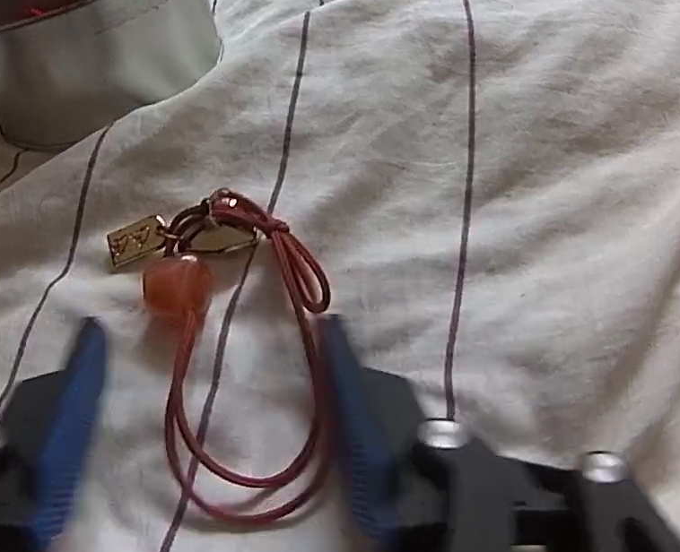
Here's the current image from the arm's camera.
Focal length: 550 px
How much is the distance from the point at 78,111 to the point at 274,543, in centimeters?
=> around 14.2 centimeters
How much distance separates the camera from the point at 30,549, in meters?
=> around 0.063 meters
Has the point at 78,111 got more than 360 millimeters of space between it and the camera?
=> nope
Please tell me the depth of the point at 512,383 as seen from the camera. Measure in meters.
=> around 0.115 meters
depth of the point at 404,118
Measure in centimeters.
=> around 15.2 centimeters
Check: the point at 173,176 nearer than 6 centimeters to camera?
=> nope
